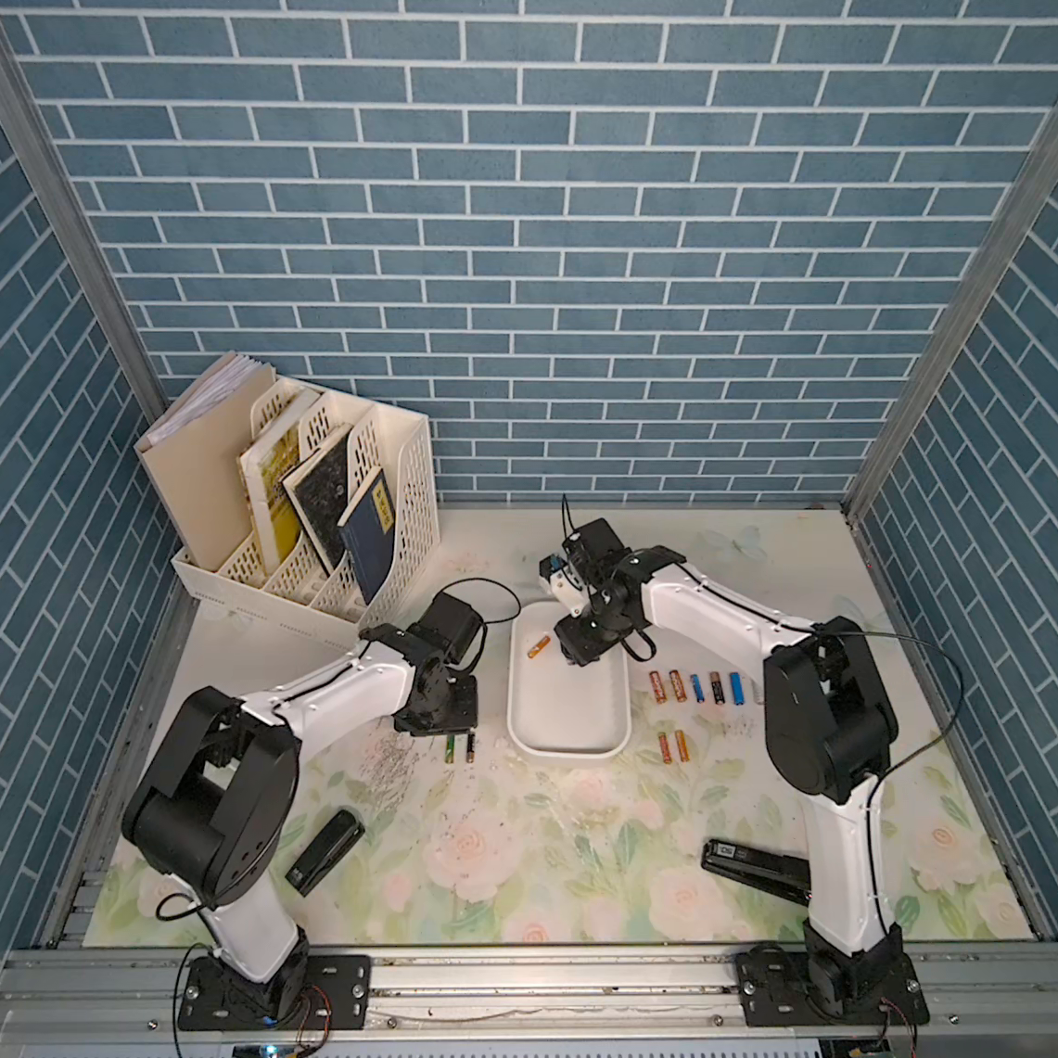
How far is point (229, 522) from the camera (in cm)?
101.3
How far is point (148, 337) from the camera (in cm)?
100.6
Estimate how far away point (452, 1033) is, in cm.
73.4
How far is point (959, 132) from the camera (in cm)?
81.2
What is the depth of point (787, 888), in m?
0.81
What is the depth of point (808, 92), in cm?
77.5
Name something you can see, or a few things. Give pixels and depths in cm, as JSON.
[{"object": "black cover book", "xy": [315, 491], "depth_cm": 99.3}, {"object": "beige paper folder", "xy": [189, 453], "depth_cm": 90.4}, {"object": "yellow cover book", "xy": [262, 466], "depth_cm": 91.6}, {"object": "aluminium base rail", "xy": [70, 997], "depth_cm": 76.3}, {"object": "dark blue book", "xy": [367, 535], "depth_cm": 99.6}]
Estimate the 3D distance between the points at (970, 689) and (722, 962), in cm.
53.2
